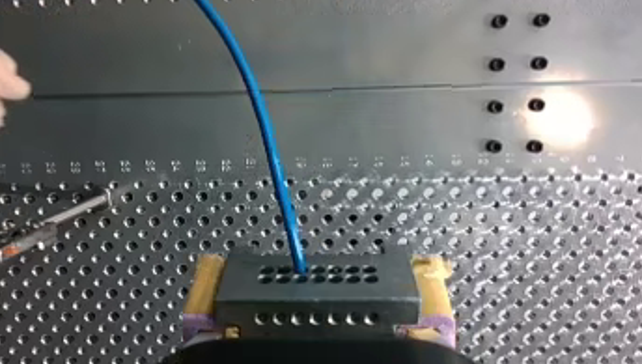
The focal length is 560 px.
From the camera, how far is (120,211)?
1.482ft

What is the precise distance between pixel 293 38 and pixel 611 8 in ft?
0.752

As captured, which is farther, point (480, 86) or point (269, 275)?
point (480, 86)

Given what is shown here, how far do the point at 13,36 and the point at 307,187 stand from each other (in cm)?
25.1

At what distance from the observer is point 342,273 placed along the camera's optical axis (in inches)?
4.57

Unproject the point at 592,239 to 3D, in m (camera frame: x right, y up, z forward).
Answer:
(0.210, -0.045, 0.440)

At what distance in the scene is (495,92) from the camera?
42.4cm

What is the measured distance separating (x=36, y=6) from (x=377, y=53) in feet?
0.849

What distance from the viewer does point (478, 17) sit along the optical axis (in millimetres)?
416

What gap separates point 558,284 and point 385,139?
0.180 meters

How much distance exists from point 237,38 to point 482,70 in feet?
0.602

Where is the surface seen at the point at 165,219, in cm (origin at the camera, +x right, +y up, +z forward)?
(-12.5, -3.0, 44.9)

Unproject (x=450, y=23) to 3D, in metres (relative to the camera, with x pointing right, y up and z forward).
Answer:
(0.095, 0.116, 0.417)

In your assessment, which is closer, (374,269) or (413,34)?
(374,269)

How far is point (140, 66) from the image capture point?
1.409 ft

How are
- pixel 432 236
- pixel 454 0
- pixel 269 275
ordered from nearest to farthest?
pixel 269 275 → pixel 454 0 → pixel 432 236

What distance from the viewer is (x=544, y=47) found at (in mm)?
418

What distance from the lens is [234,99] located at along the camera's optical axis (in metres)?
0.431

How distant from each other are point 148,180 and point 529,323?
0.325 metres

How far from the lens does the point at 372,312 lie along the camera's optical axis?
11.0 cm

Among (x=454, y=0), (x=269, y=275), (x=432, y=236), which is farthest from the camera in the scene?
(x=432, y=236)

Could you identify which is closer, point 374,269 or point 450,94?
point 374,269

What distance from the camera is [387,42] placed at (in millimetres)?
421
